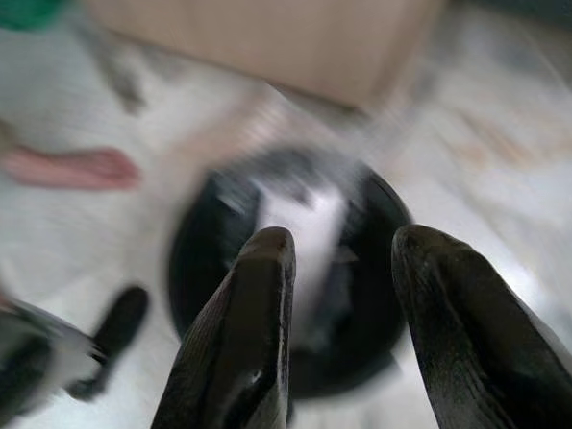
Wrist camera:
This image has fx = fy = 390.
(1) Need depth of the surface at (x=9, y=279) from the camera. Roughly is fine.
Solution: 28in
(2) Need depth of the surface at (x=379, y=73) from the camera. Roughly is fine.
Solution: 23in
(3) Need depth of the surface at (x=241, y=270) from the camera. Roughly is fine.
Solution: 3in
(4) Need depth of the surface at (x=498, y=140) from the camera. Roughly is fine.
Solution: 32in
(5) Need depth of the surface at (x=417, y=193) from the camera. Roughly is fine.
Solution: 30in
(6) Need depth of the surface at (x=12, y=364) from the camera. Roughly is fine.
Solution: 13in
